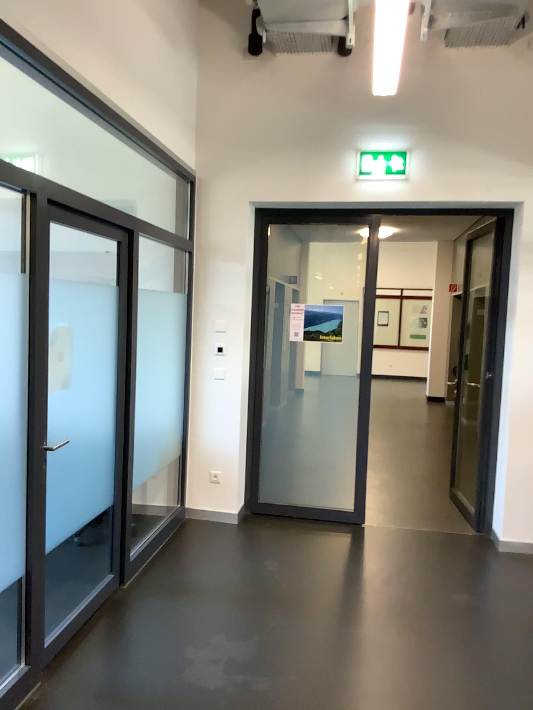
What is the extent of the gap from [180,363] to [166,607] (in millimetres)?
1908

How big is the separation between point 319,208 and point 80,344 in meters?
2.22

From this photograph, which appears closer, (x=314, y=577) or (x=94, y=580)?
(x=94, y=580)

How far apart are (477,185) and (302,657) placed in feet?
10.4

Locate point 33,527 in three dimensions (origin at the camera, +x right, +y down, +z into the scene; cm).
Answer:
(-94, 73, 238)

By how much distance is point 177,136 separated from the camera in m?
4.03

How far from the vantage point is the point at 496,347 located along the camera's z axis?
4.28 m

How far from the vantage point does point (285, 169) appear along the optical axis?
4.29 meters

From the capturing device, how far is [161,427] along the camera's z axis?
436 cm

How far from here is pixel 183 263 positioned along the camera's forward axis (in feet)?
14.8

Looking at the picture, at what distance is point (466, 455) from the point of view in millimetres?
4938

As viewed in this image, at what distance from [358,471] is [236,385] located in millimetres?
1169

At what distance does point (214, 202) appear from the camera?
4.41 metres

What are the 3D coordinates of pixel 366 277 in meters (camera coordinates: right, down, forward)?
(0.78, -0.54, 4.52)

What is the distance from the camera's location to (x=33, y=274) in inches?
94.3

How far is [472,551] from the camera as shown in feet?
13.2

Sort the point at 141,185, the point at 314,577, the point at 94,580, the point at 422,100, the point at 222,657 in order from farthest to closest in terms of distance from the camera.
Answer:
1. the point at 141,185
2. the point at 422,100
3. the point at 314,577
4. the point at 94,580
5. the point at 222,657

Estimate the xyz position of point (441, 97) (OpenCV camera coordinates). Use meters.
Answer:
(1.22, -1.73, 4.07)

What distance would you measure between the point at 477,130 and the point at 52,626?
3914mm

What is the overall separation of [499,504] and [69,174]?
386cm

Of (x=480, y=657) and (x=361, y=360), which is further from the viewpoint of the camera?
(x=361, y=360)

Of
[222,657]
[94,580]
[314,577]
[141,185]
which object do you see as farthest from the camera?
[141,185]

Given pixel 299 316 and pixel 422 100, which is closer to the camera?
pixel 422 100
